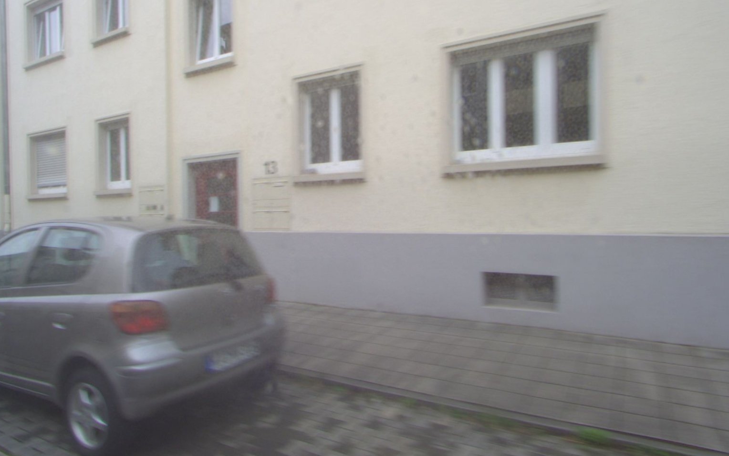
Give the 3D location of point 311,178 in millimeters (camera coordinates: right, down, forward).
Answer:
(-788, -709, 6884)

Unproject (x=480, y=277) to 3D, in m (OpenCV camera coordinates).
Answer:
(1.39, 0.57, 5.72)

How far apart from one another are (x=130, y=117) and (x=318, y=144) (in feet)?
13.6

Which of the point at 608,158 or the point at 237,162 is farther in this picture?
the point at 237,162

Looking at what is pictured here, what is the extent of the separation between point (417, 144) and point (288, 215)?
2.31 meters

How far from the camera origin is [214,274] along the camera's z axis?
10.9 ft

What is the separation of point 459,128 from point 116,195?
7.15 meters

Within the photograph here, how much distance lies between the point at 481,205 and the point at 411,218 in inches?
36.3

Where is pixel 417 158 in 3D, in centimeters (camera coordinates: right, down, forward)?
(68, -87, 616)

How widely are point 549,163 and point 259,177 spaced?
171 inches

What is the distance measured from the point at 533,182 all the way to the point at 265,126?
4.15 m

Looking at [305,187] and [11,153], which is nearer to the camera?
[305,187]

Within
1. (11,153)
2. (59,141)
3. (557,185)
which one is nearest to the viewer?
(557,185)

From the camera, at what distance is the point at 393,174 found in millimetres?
6329

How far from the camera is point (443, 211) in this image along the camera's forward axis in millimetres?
6000

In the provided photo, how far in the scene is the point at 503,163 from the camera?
18.9 feet

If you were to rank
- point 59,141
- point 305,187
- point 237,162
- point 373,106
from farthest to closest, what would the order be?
point 59,141 → point 237,162 → point 305,187 → point 373,106

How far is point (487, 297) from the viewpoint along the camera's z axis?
227 inches

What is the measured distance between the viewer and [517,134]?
10863mm

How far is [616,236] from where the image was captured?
16.6 ft

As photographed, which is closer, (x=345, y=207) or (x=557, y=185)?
(x=557, y=185)

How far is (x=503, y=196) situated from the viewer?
18.5ft

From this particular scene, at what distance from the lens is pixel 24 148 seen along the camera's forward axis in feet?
37.0
